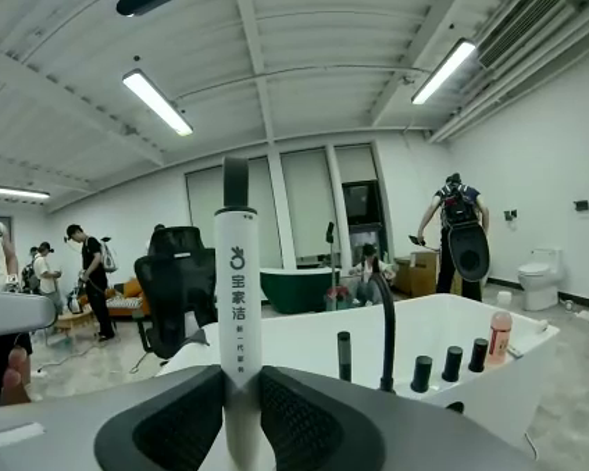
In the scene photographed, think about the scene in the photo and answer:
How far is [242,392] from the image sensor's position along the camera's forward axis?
88mm

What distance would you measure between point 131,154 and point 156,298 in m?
3.202

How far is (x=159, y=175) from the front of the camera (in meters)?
3.357

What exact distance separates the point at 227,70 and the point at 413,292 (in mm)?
3551

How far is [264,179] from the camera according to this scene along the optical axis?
360.9 centimetres

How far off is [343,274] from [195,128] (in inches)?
129.58

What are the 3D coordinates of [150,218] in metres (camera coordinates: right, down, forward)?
(-2.626, -0.370, 3.303)

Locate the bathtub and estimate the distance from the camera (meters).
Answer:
(424, 329), 0.812 meters

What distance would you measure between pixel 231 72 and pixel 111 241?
3.706 meters

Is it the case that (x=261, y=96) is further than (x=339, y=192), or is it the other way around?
(x=339, y=192)

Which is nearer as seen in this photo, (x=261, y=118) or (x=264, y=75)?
(x=264, y=75)

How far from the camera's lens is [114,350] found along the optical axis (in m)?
1.604

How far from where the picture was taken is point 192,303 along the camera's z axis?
1106 millimetres

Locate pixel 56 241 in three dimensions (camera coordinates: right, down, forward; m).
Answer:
(-5.502, -0.045, 2.974)

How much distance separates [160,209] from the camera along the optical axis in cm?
333.6

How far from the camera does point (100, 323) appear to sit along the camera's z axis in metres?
1.859

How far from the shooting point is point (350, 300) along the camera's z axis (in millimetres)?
2173

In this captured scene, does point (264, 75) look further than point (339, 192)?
No
